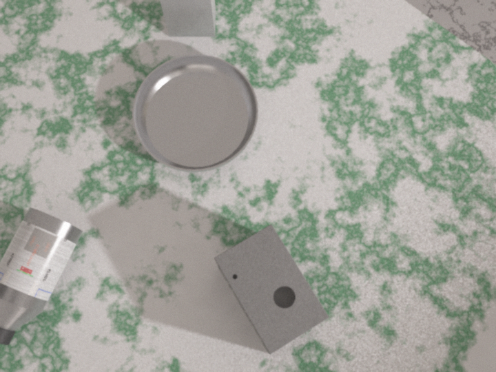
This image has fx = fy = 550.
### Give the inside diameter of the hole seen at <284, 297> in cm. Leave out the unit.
2.0

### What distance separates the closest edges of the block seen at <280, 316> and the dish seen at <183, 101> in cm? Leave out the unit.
9.0

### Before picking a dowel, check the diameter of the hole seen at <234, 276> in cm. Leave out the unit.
0.5

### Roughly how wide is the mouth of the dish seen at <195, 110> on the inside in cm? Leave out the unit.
13.5

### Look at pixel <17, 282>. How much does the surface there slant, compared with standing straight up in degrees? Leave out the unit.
78

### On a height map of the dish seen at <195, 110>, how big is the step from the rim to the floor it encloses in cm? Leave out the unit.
2.1

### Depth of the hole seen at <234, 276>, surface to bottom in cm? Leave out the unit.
0.4

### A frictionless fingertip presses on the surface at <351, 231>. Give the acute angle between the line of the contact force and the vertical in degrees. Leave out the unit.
0

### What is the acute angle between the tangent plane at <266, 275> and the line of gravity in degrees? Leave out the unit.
90

